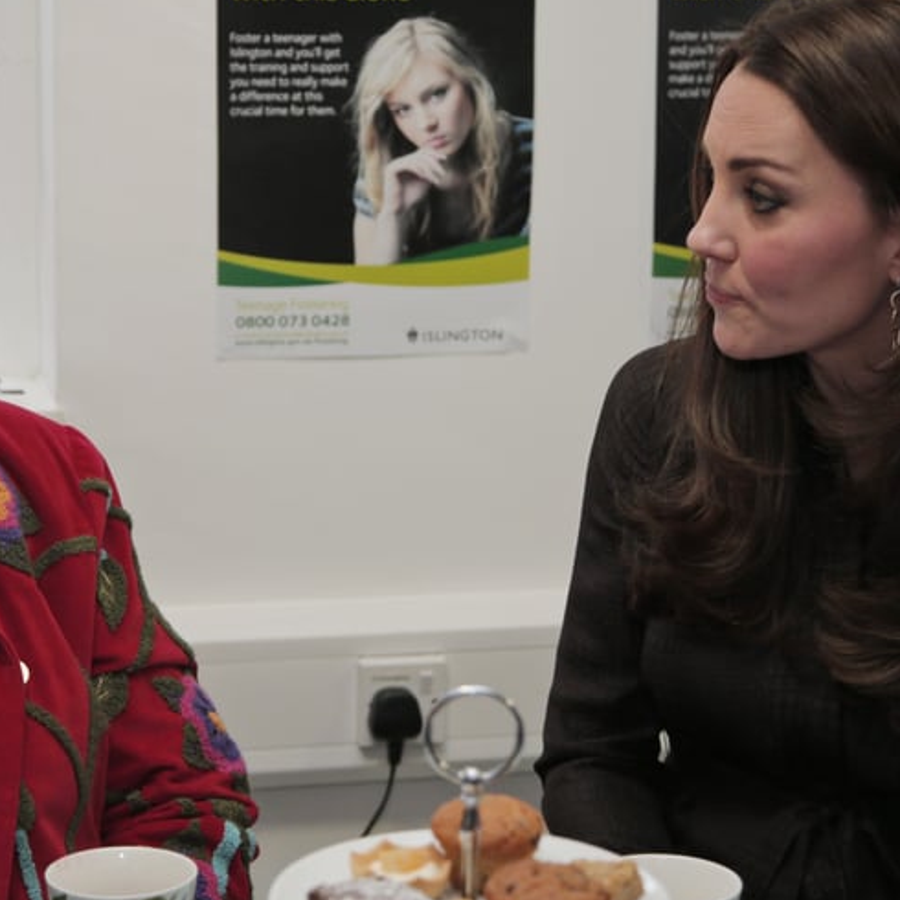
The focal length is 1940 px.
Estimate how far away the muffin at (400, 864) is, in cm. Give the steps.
Opposite edges: (352, 851), (450, 879)
Physical size: about 5.4 cm
Size in the image = sqrt((450 - 352)^2 + (879 - 851)^2) = 102 px
Distance = focal length * physical size / size in the image = 1940 * 5.4 / 102 = 102.7 cm
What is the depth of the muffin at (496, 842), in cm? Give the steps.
Opposite edges: (429, 828), (546, 828)
Physical size: about 6.2 cm
Size in the image = 546 - 429 = 117 px
Distance = focal length * physical size / size in the image = 1940 * 6.2 / 117 = 102.8 cm
